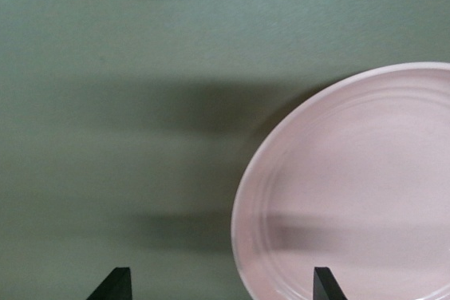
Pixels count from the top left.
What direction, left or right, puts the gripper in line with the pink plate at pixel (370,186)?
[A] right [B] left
A
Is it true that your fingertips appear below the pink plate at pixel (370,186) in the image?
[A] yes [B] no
A
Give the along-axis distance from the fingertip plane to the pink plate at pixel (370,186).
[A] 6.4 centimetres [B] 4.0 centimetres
B
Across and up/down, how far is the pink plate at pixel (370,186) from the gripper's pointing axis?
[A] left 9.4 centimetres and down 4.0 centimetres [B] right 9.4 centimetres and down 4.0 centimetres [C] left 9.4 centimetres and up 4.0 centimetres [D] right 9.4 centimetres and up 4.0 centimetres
D
